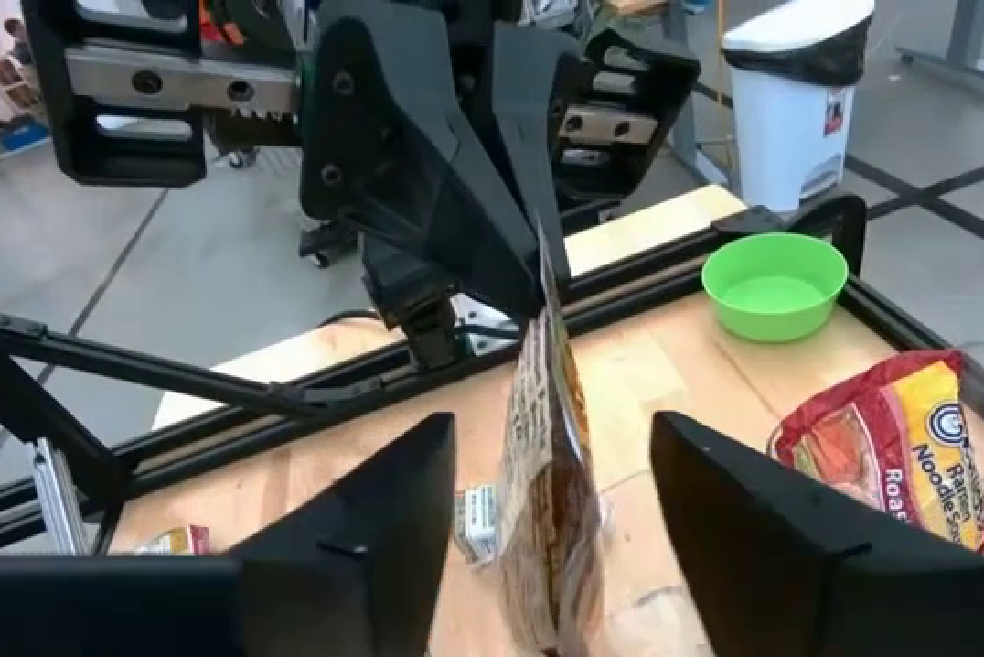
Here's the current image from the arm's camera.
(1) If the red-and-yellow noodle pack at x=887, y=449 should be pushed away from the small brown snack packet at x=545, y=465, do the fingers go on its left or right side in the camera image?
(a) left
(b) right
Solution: a
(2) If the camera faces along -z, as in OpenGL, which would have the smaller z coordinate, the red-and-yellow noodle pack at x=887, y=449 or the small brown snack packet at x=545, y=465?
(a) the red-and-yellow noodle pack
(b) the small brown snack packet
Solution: a
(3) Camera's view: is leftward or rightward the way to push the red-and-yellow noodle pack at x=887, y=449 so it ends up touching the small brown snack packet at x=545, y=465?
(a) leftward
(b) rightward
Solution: a
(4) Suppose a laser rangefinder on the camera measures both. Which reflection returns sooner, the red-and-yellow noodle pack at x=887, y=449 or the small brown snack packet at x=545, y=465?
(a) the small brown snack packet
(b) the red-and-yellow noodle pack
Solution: a
